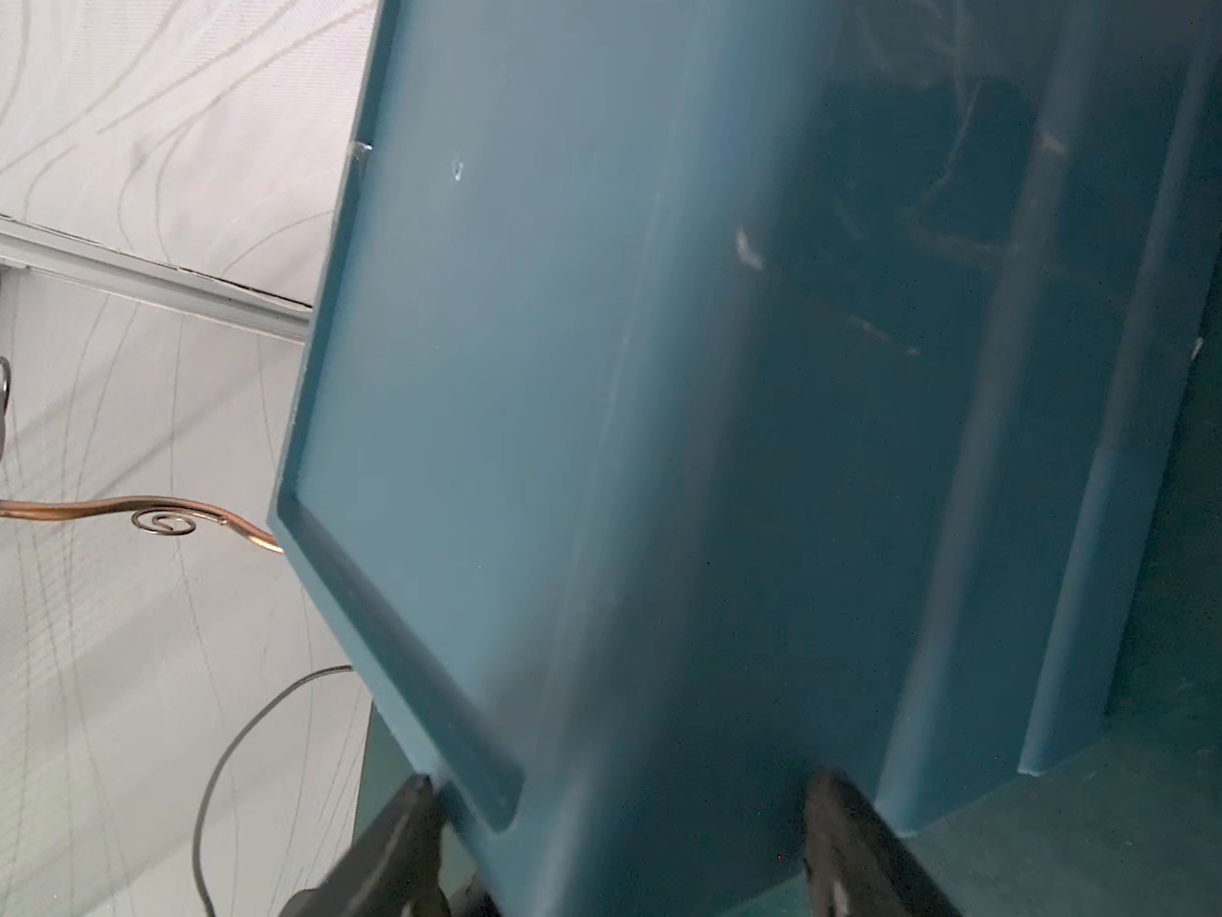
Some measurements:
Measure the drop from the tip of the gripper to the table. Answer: I'd estimate 208 mm.
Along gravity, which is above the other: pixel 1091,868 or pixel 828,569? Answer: Pixel 828,569 is higher.
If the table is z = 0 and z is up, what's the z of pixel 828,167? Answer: Its height is 214 mm.
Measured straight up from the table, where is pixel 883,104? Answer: Its height is 207 mm.
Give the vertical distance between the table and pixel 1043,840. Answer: Its height is 0 mm.
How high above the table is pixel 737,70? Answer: Its height is 227 mm.
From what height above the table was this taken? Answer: The camera is at 279 mm.
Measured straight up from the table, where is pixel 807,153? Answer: It's 218 mm up.
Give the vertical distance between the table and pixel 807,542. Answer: Its height is 201 mm.
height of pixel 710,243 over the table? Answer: Its height is 226 mm.
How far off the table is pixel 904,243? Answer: Its height is 195 mm.
